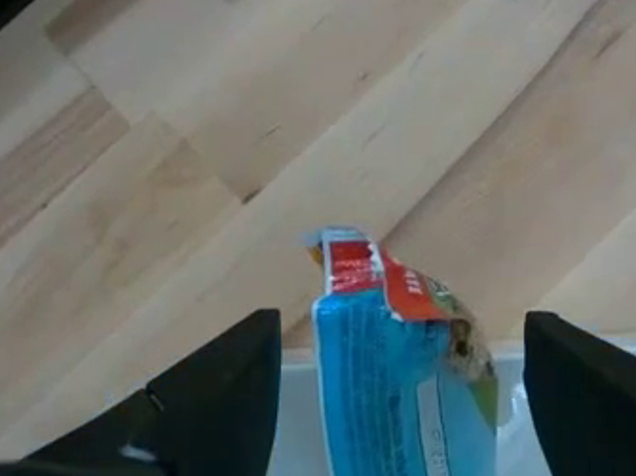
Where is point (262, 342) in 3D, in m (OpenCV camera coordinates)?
(-0.008, 0.015, 0.092)

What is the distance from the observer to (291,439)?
0.193 metres

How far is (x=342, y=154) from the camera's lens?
200 mm

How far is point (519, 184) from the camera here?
0.651 ft

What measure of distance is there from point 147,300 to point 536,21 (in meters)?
0.157

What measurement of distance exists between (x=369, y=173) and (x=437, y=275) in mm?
40

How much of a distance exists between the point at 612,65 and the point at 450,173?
0.215 ft

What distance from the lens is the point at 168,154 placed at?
0.202 m

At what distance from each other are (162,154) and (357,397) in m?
0.125

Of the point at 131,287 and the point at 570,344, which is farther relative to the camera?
the point at 131,287

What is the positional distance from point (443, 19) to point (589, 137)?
0.204 feet

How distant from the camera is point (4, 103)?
204 mm

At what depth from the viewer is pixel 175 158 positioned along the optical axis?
202 mm

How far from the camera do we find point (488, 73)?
200mm

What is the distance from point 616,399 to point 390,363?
0.038 meters

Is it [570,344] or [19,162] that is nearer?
[570,344]

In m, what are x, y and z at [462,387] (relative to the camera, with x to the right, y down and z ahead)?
(0.026, 0.027, 0.109)

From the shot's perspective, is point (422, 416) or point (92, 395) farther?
point (92, 395)

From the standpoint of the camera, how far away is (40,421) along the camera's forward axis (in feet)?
0.656

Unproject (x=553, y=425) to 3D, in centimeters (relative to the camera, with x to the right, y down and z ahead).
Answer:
(3.6, 2.8, 9.1)

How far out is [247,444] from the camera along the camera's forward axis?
0.274 ft
